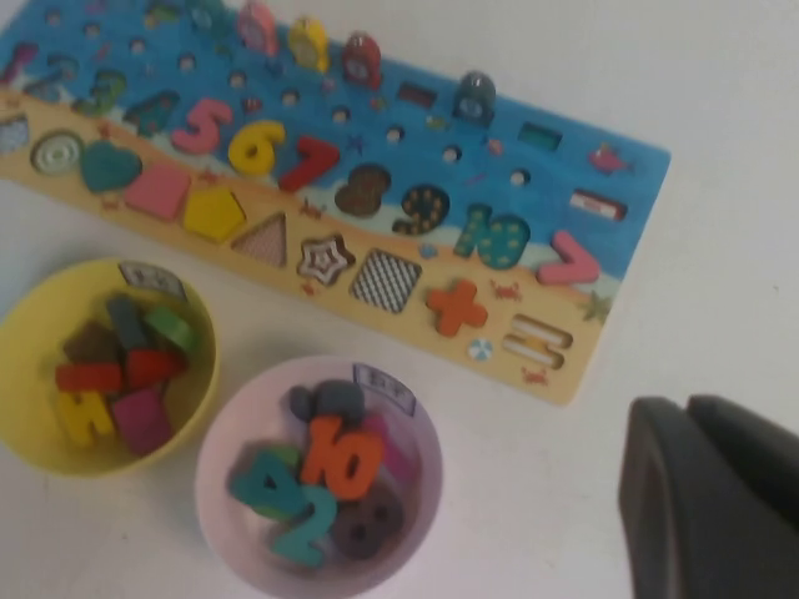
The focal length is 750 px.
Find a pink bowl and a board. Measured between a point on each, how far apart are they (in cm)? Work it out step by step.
Pink bowl: pixel (256, 418), depth ≈ 39.5 cm
Board: pixel (472, 237), depth ≈ 44.7 cm
Difference across the image ≈ 15.5 cm
Depth difference = 44.7 - 39.5 = 5.2 cm
Total distance = √(difference across the image² + depth difference²) = √(15.5² + 5.2²) = 16.3 cm
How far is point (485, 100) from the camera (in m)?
0.456
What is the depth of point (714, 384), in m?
0.412
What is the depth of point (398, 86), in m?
0.493
